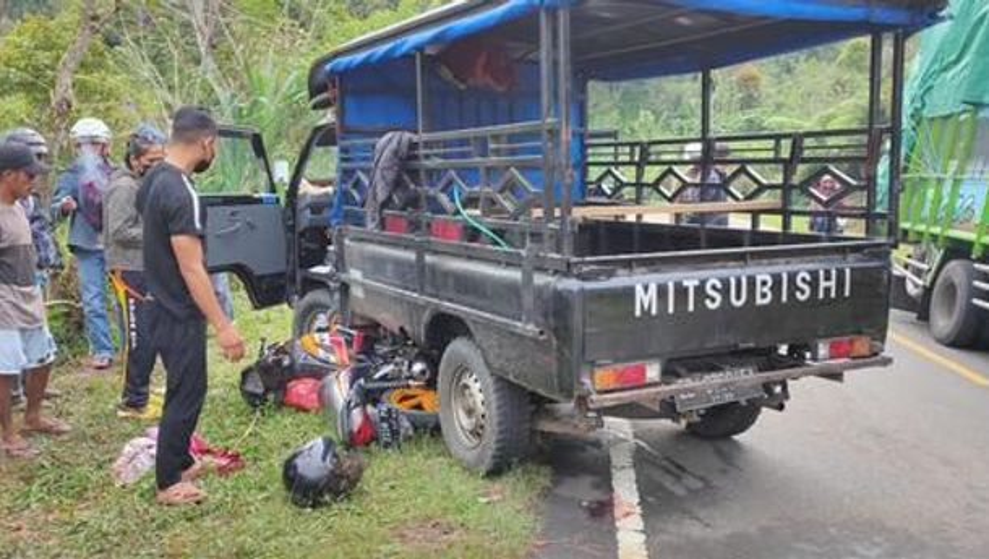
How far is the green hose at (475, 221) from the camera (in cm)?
492.6
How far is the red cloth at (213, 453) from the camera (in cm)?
513.7
